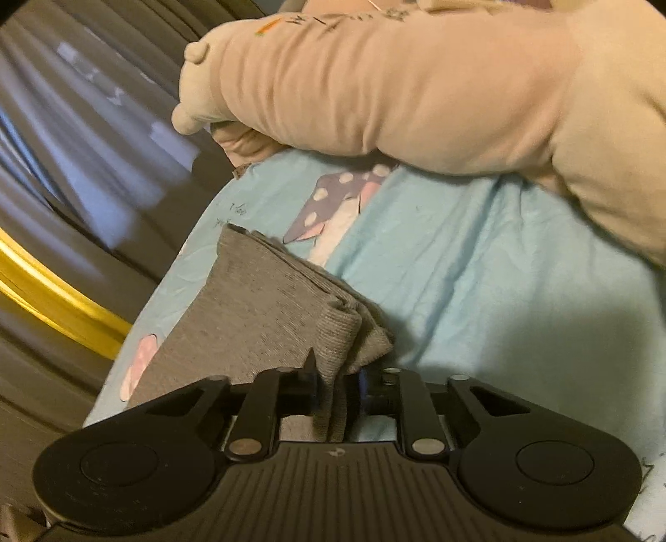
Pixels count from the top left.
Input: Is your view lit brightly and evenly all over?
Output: No, the light is soft and uneven, with shadows on the sheet and a dim curtain area.
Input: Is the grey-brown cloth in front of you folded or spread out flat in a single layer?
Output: It is folded, with layered edges visible.
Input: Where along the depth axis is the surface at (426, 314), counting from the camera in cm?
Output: ~15.2 centimetres.
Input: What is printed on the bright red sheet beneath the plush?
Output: The sheet is light blue, not red; it has a cartoon-like print.
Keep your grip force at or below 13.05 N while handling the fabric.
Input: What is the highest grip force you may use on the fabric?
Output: The highest grip force I may use is 13.05 N.
